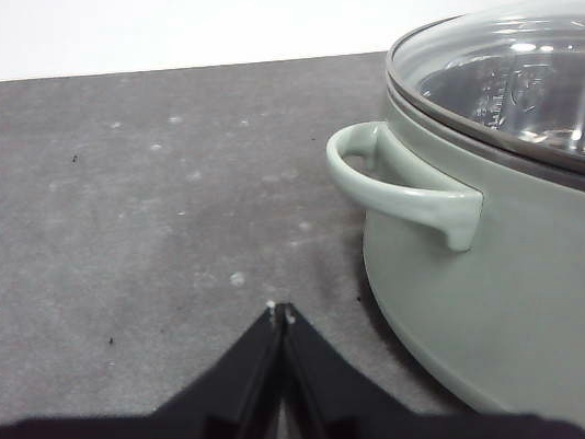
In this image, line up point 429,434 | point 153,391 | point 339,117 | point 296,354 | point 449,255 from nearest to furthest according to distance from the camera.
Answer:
point 429,434, point 296,354, point 449,255, point 153,391, point 339,117

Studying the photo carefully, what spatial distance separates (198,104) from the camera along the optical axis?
59.9 cm

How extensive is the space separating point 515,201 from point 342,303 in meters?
0.155

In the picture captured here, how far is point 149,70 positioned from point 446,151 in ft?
2.047

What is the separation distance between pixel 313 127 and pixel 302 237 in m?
0.200

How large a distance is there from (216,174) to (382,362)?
0.246m

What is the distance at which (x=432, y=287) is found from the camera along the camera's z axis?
213 millimetres

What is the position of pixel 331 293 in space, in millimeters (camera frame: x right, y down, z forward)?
(24, 47, 313)

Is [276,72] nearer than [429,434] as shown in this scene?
No

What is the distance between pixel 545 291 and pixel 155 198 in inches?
12.57

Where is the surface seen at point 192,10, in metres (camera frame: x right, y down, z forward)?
(-0.139, -0.291, 0.691)

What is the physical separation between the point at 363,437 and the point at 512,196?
0.444ft

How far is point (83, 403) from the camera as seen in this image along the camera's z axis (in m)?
0.251

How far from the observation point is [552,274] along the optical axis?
0.552 ft

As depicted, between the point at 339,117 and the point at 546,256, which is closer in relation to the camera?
the point at 546,256

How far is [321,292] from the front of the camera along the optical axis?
1.032 ft

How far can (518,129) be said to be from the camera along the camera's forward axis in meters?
0.331

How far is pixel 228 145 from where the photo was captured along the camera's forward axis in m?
0.500

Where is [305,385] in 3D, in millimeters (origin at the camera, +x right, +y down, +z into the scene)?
(2, 29, 88)

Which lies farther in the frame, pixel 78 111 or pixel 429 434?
pixel 78 111

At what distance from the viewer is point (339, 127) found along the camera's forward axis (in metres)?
0.527

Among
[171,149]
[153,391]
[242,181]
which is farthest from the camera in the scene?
[171,149]

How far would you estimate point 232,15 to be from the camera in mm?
705
